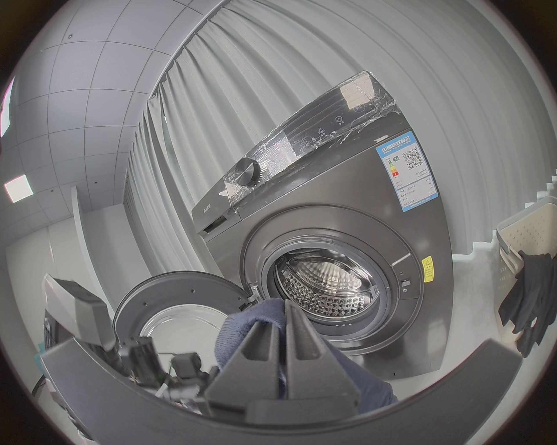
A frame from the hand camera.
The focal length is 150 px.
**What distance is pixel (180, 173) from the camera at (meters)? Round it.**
1.22 m

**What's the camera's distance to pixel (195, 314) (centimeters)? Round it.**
32 cm

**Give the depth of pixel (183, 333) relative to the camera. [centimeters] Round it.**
28 cm

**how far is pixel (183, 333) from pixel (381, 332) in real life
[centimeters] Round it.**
49 cm

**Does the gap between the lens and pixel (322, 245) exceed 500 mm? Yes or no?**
no

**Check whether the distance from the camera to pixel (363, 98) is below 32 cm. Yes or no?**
yes

